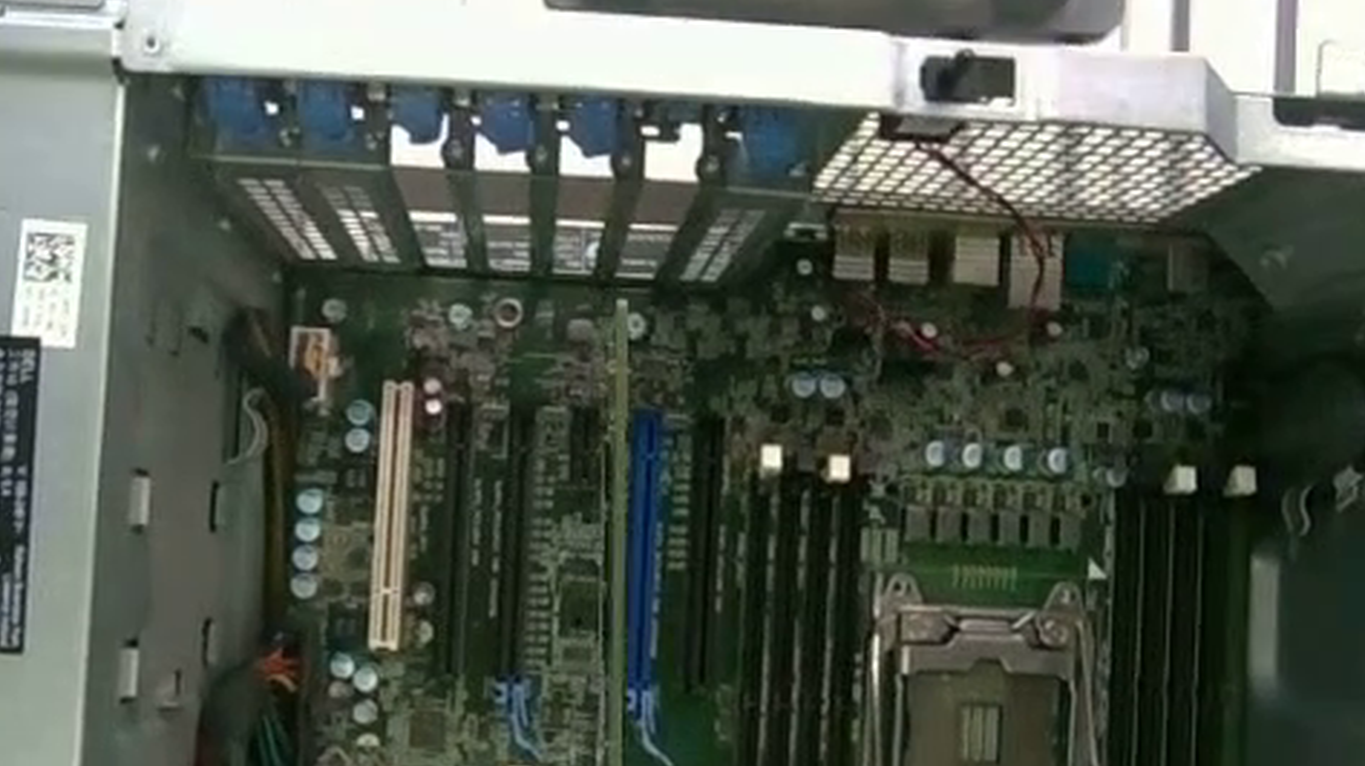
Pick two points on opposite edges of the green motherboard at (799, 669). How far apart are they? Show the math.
True span ≈ 30.5 cm
Endpoints: (308, 657), (1226, 681)
Span in the image = √((1226 - 308)² + (681 - 657)²) = 918 px
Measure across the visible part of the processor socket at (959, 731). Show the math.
True span ≈ 7.7 cm
Endpoints: (867, 729), (1092, 736)
Span in the image = √((1092 - 867)² + (736 - 729)²) = 225 px
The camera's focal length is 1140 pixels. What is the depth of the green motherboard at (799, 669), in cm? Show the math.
Distance from the camera = focal length · true span / span in the image = 1140 · 30.5 / 918 = 37.9 cm
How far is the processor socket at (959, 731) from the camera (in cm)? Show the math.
Distance from the camera = focal length · true span / span in the image = 1140 · 7.7 / 225 = 39.0 cm
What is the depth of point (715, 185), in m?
0.272
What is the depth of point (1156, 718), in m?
0.377
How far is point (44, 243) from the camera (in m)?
0.230
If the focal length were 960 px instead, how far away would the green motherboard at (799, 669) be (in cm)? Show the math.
Distance from the camera = focal length · true span / span in the image = 960 · 30.5 / 918 = 31.9 cm
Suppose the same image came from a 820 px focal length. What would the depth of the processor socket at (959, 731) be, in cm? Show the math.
Distance from the camera = focal length · true span / span in the image = 820 · 7.7 / 225 = 28.1 cm
